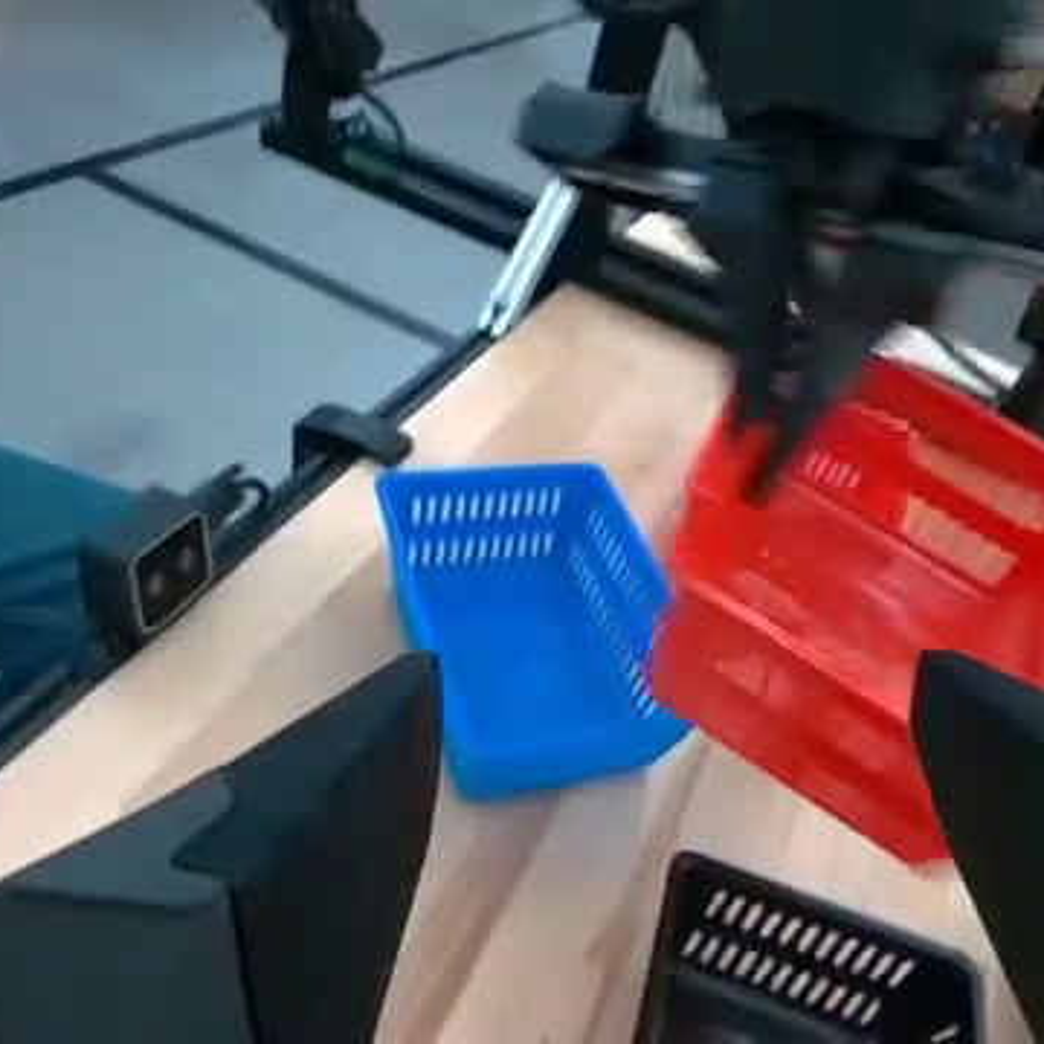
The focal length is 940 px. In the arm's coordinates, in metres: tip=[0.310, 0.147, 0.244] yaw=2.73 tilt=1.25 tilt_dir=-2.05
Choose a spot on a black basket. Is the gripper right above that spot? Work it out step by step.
Black basket: at (778, 970)
Spot straight below the gripper: below the image
Offset right in the image ≈ 0.104 m
Offset up in the image ≈ 0.086 m
Image right, in the arm's axes = (cos(yaw), sin(yaw)) = (cos(2.73), sin(2.73)) = (-0.916, 0.400)
Image up, in the arm's axes = (-sin(yaw), cos(yaw)) = (-0.400, -0.916)
Move = offset right · image right + offset up · image up = 0.104 · (-0.916, 0.400) + 0.086 · (-0.400, -0.916) = (-0.130, -0.037) m
Target = tip + move = (0.310, 0.147) + (-0.130, -0.037) = (0.180, 0.110) m
Distance to move = √((-0.130)² + (-0.037)²) = 0.135 m
Lined up (within 0.02 m)? 0.135 ≥ 0.02, so no
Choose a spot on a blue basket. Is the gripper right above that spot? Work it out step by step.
Blue basket: at (520, 561)
Spot straight below the gripper: below the image
Offset right in the image ≈ 0.001 m
Offset up in the image ≈ 0.282 m
Image right, in the arm's axes = (cos(yaw), sin(yaw)) = (cos(2.73), sin(2.73)) = (-0.916, 0.400)
Image up, in the arm's axes = (-sin(yaw), cos(yaw)) = (-0.400, -0.916)
Move = offset right · image right + offset up · image up = 0.001 · (-0.916, 0.400) + 0.282 · (-0.400, -0.916) = (-0.114, -0.258) m
Target = tip + move = (0.310, 0.147) + (-0.114, -0.258) = (0.196, -0.111) m
Distance to move = √((-0.114)² + (-0.258)²) = 0.282 m
Lined up (within 0.02 m)? 0.282 ≥ 0.02, so no
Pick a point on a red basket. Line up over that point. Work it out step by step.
Red basket: at (935, 537)
Spot straight below the gripper: below the image
Offset right in the image ≈ 0.138 m
Offset up in the image ≈ 0.187 m
Image right, in the arm's axes = (cos(yaw), sin(yaw)) = (cos(2.73), sin(2.73)) = (-0.916, 0.400)
Image up, in the arm's axes = (-sin(yaw), cos(yaw)) = (-0.400, -0.916)
Move = offset right · image right + offset up · image up = 0.138 · (-0.916, 0.400) + 0.187 · (-0.400, -0.916) = (-0.201, -0.116) m
Target = tip + move = (0.310, 0.147) + (-0.201, -0.116) = (0.109, 0.031) m
Distance to move = √((-0.201)² + (-0.116)²) = 0.232 m
Lined up before moving (within 0.02 m)? 0.232 ≥ 0.02, so no
